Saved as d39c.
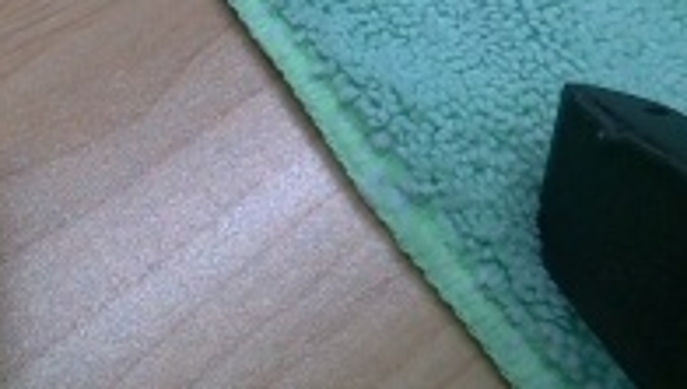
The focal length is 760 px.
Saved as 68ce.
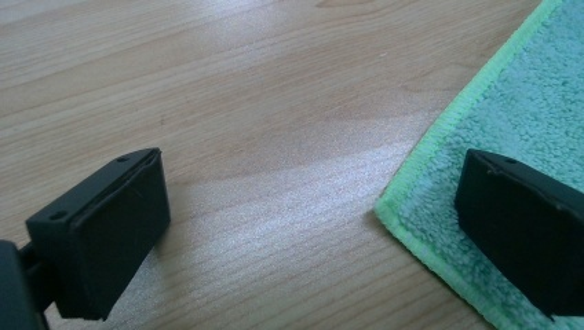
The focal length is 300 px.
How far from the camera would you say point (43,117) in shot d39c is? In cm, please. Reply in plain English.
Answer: The depth is 10.4 centimetres.
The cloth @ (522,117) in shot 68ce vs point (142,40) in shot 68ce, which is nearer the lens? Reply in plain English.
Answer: The cloth @ (522,117) in shot 68ce is closer.
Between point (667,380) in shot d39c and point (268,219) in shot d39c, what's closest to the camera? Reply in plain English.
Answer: Point (667,380) in shot d39c is closer.
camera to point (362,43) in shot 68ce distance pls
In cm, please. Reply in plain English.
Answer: 12.6 centimetres from the camera.
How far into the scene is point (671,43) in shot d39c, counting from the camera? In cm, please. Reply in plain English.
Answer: That's 11.2 centimetres.
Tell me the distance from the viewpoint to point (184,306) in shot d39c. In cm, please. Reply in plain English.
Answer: 9.8 centimetres, roughly.
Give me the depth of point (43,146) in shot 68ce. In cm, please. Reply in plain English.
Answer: Its depth is about 10.5 centimetres.
